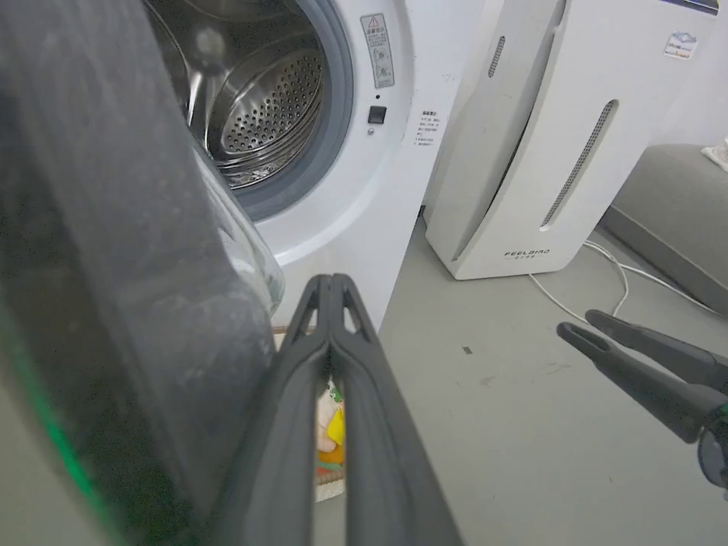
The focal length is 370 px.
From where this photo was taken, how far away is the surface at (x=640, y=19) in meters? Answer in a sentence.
In camera coordinates, the surface at (x=640, y=19) has a depth of 0.647 metres.
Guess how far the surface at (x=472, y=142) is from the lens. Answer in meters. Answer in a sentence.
From where the picture was taken, the surface at (x=472, y=142) is about 0.909 metres away.
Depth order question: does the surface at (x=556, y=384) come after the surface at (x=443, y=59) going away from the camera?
yes
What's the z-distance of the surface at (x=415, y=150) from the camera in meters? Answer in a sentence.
The surface at (x=415, y=150) is at a depth of 0.490 metres.
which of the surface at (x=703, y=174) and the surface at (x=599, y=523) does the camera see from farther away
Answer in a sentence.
Comparing the surface at (x=599, y=523) and the surface at (x=703, y=174), the more distant object is the surface at (x=703, y=174).
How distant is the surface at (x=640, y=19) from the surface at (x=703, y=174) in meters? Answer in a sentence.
distance from the surface at (x=703, y=174) to the surface at (x=640, y=19) is roughly 0.690 metres
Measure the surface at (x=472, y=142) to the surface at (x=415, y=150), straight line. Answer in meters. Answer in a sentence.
The estimated distance from the surface at (x=415, y=150) to the surface at (x=472, y=142) is 0.488 metres.
